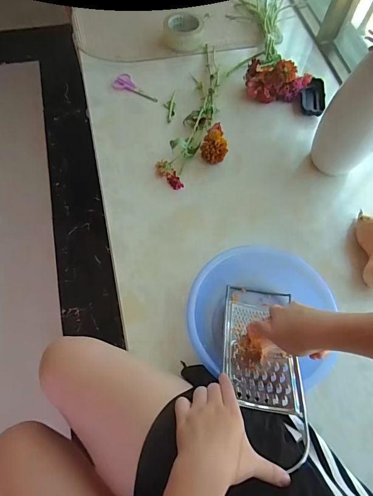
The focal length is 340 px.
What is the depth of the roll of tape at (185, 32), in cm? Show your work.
Edge pixels: (163, 32), (202, 32)
True span ≈ 9.8 cm
Span in pixels = 202 - 163 = 39 px
Depth = focal length · true span / span in pixels = 340 · 9.8 / 39 = 85.4 cm
